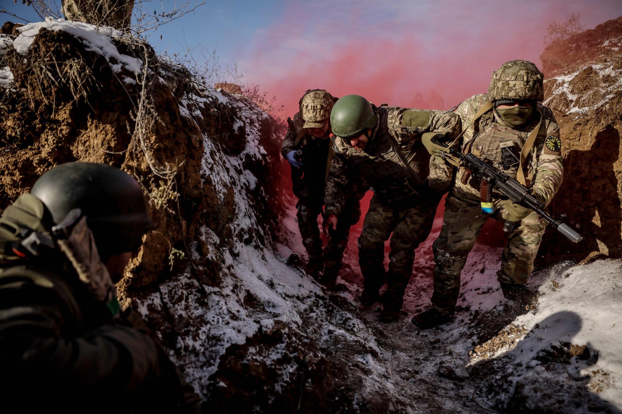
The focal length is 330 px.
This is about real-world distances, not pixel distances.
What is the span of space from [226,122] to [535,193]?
3.93 meters

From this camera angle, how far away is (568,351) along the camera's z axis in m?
2.44

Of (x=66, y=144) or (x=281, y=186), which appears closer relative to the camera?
(x=66, y=144)

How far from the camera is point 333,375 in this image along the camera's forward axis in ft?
7.15

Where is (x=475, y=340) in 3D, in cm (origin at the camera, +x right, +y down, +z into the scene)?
(156, 127, 313)

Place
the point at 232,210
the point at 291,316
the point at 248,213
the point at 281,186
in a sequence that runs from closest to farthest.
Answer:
1. the point at 291,316
2. the point at 232,210
3. the point at 248,213
4. the point at 281,186

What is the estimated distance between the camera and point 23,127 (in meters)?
2.13

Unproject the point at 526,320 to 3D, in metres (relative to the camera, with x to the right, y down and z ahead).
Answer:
(1.98, 1.05, 3.03)

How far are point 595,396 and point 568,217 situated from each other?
243 centimetres

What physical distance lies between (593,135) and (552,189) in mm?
1321

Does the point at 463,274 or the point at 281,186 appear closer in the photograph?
the point at 463,274

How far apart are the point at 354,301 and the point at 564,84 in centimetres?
408

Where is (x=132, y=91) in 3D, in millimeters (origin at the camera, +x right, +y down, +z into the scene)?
(-1130, -737, 2092)

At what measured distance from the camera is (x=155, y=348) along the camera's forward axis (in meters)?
1.20

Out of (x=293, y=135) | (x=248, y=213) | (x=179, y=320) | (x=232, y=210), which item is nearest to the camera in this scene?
(x=179, y=320)

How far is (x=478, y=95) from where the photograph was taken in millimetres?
3465

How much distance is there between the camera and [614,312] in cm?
252

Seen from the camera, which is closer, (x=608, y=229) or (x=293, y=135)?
(x=608, y=229)

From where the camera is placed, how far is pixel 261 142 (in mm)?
6082

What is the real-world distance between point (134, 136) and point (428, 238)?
20.4 feet

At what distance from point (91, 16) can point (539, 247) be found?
5.36m

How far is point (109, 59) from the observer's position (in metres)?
2.05

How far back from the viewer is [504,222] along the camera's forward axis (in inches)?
125
